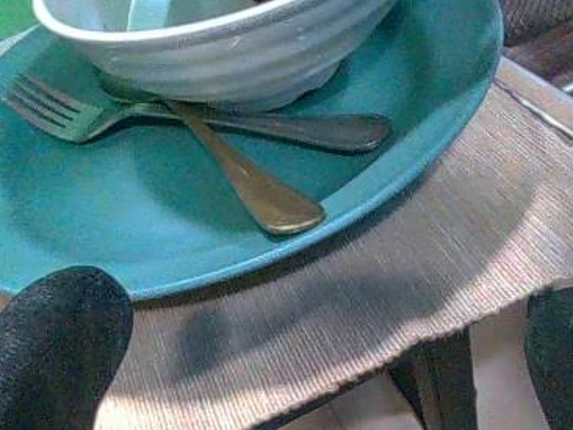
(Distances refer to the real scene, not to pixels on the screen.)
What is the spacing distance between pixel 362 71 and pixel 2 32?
0.252 metres

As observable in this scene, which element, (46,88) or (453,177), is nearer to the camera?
(453,177)

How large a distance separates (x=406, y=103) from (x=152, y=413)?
0.128 meters

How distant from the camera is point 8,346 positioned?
0.224ft

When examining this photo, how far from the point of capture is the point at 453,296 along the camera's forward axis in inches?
6.85

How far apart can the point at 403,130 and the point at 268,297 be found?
0.067 m

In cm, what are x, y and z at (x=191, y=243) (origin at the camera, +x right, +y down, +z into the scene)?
(-3.0, 0.9, 20.0)

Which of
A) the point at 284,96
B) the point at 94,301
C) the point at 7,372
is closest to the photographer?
the point at 7,372

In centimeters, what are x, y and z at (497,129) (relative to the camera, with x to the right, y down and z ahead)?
(6.8, -2.8, 21.2)

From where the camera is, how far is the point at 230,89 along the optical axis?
0.668 feet

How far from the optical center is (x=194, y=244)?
0.198 metres

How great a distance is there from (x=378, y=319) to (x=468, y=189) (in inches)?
2.08

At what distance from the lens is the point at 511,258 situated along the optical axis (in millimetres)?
178

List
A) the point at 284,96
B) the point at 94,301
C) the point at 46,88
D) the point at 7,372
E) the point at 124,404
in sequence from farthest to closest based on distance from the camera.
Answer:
the point at 46,88 > the point at 284,96 > the point at 124,404 > the point at 94,301 > the point at 7,372

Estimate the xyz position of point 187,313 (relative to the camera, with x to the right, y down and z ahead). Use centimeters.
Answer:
(-3.0, 3.0, 19.2)

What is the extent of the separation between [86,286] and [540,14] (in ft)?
2.193

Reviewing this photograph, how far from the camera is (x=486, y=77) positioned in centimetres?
18.5

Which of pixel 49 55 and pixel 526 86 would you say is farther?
pixel 49 55

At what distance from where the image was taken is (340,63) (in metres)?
0.242

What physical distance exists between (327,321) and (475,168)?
6.9cm

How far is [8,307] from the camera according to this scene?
0.076 meters

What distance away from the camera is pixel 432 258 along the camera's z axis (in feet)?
0.603

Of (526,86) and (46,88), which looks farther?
(46,88)
